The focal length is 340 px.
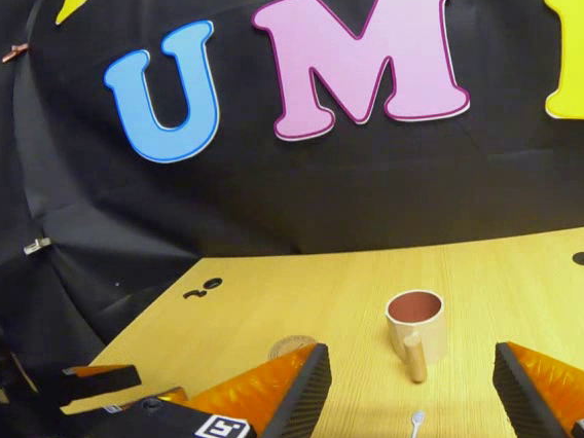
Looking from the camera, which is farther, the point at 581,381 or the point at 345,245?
the point at 345,245

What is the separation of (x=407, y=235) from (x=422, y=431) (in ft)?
1.511

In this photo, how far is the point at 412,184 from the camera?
0.581 meters

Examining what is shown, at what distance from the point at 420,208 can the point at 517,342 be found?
0.352 metres

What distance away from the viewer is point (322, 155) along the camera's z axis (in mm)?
601

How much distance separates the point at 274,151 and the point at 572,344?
613 millimetres

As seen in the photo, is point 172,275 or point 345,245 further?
point 172,275

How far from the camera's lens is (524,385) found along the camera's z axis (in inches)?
3.28

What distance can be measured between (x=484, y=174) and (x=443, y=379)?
1.364 feet

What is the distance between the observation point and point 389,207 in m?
0.628

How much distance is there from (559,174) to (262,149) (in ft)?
1.907

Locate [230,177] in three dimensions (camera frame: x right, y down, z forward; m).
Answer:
(-0.133, -0.096, 0.690)

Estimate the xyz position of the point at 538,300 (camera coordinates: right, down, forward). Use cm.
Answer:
(36.0, 15.2, 38.5)

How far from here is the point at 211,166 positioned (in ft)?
2.250

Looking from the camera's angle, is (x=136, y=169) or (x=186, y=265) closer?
(x=136, y=169)

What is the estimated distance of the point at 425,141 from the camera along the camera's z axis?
0.525m

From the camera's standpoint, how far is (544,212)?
1.706ft

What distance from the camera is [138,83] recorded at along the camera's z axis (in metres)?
0.605

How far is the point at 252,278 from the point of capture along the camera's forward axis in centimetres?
77.8

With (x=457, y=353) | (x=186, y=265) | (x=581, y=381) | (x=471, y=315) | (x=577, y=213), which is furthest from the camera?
(x=186, y=265)

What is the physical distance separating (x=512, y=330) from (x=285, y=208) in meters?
0.508

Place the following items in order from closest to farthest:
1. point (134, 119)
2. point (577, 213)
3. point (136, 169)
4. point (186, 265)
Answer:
point (577, 213) → point (134, 119) → point (136, 169) → point (186, 265)

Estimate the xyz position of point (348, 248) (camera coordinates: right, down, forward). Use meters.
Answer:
(0.123, 0.074, 0.728)
